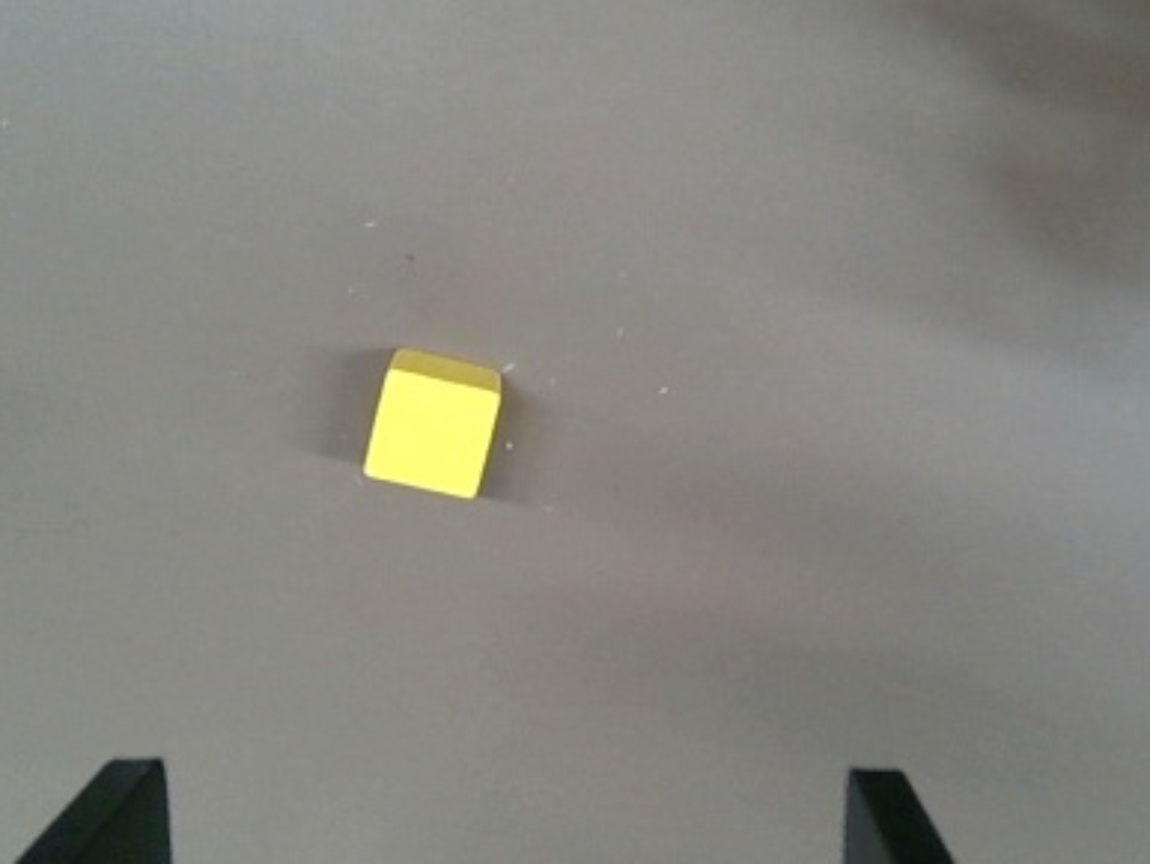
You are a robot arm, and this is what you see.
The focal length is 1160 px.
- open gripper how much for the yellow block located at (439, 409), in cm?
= 4.8
